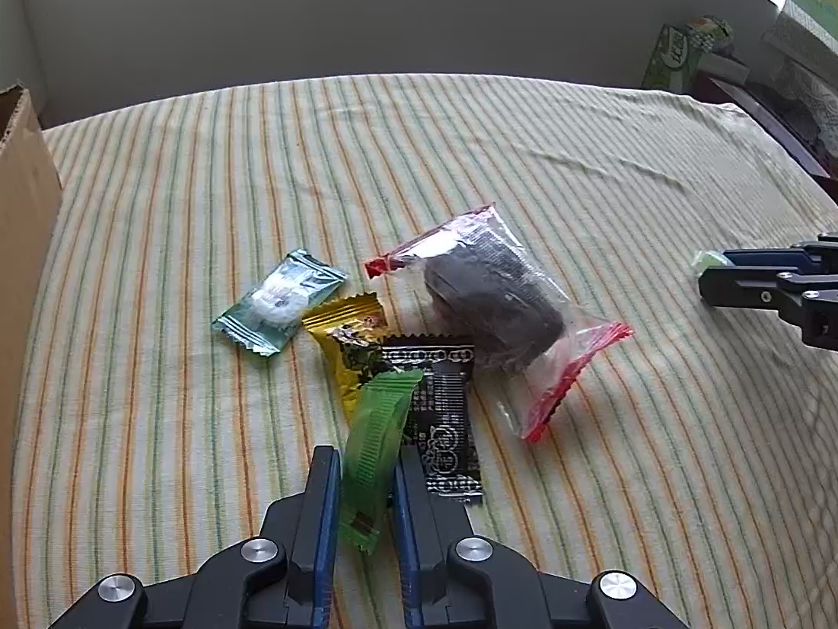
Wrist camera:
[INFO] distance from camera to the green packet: 109 mm
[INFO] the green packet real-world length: 47 mm
